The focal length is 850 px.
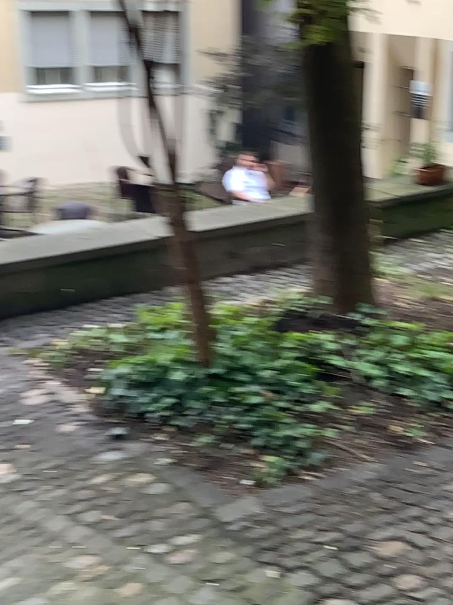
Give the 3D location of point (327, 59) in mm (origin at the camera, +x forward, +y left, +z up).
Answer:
(3860, -470, 1131)

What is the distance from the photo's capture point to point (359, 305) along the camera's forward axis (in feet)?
15.4

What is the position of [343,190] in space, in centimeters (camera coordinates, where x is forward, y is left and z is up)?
(436, -61, 58)

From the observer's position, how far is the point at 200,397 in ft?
12.4

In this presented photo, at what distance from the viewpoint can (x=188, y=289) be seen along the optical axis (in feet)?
12.8

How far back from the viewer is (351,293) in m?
4.66

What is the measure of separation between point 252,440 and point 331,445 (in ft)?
1.07

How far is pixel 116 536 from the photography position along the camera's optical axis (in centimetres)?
290

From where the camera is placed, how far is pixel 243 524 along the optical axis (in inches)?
115

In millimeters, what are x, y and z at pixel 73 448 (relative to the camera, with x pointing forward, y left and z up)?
(3584, 625, -597)

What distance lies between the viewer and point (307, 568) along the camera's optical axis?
2.66 metres

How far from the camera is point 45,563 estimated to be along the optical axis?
277 cm

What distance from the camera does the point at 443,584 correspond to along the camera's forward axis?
2537mm
